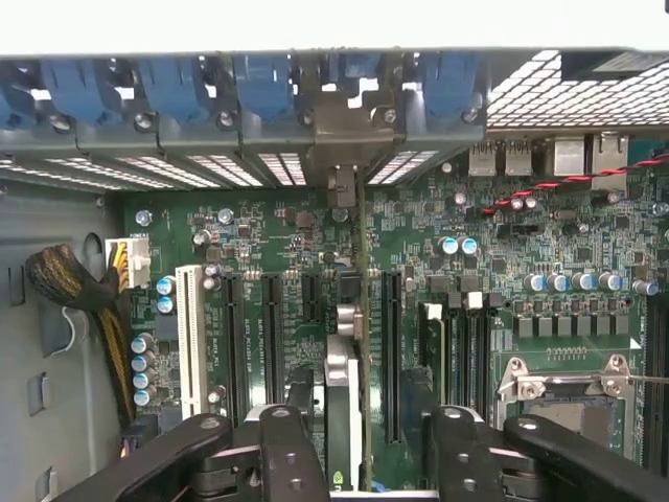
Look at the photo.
What's the camera's distance to the gpu at (x=350, y=345) (inches)? Leave out the unit. It may not be in the frame, in which case answer n/a. 6.3
What is the distance between the blue clips at (x=260, y=88) and pixel (x=90, y=169), measured point to point (inches)? Leave out the unit. It may not be in the frame, in which case answer n/a. 3.2
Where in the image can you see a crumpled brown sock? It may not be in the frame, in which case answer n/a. n/a
I'd like the distance from the camera to pixel (x=101, y=43). In inches, please. Leave out the unit. 2.4
